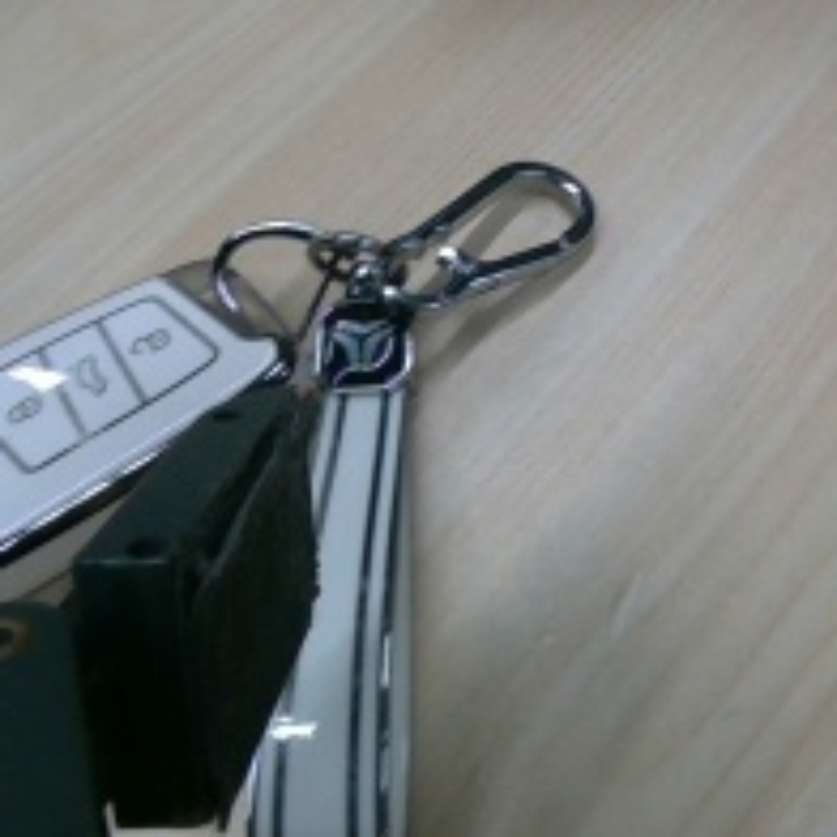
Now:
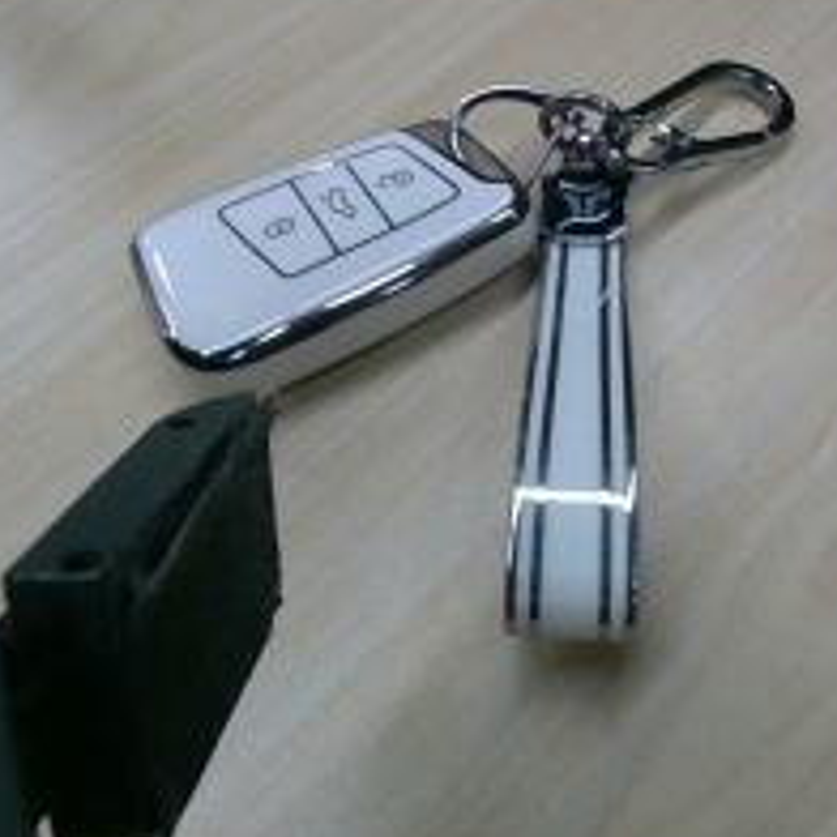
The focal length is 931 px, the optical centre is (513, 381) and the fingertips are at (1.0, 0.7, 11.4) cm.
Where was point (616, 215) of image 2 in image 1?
[396, 359]
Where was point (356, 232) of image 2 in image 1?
[105, 411]
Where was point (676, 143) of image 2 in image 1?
[461, 269]
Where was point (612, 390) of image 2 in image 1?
[372, 585]
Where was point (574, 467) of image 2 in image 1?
[322, 690]
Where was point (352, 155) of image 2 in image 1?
[106, 314]
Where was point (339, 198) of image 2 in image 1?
[89, 369]
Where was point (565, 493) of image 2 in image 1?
[311, 726]
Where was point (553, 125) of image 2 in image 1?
[325, 260]
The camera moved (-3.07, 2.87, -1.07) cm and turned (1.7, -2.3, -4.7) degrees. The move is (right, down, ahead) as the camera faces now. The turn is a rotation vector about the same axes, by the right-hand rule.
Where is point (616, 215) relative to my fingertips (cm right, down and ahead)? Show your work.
Same point in image 1: (396, 359)
Lens distortion: small
Without the rotation = (396, 359) rotated by (-1.7, 2.3, 4.7) degrees = (435, 379)
Disparity in x = 435 − 616 = -181 px
Pixels from centre = 435 − 513 = -78 px
Depth = (focal length × move right − pixels from centre × move ahead) / disparity = (931 × (-3.07) − (-78) × (-1.07)) / (-181) = (-2858.17 − 83.46) / (-181) = -2941.63 / (-181) = 16.3 cm
Right of the camera = (x − centre x) × depth / focal length = (616 − 513) × 16.3 / 931 = 1.8 cm
Down from the camera = (y − centre y) × depth / focal length = (215 − 381) × 16.3 / 931 = -2.9 cm
From the fingertips = (right, down, depth) − fingertips = (1.8, -2.9, 16.3) − (1.0, 0.7, 11.4) = (0.8, -3.6, 4.9) cm
Between the fingers? no
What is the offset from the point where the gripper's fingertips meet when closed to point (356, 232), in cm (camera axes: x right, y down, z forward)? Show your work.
Same point in image 1: (105, 411)
Lens distortion: small
Without the rotation = (105, 411) rotated by (-1.7, 2.3, 4.7) degrees = (146, 406)
Disparity in x = 146 − 356 = -210 px
Pixels from centre = 146 − 513 = -367 px
Depth = (focal length × move right − pixels from centre × move ahead) / disparity = (931 × (-3.07) − (-367) × (-1.07)) / (-210) = (-2858.17 − 392.69) / (-210) = -3250.86 / (-210) = 15.5 cm
Right of the camera = (x − centre x) × depth / focal length = (356 − 513) × 15.5 / 931 = -2.6 cm
Down from the camera = (y − centre y) × depth / focal length = (232 − 381) × 15.5 / 931 = -2.5 cm
From the fingertips = (right, down, depth) − fingertips = (-2.6, -2.5, 15.5) − (1.0, 0.7, 11.4) = (-3.6, -3.2, 4.1) cm
Between the fingers? no
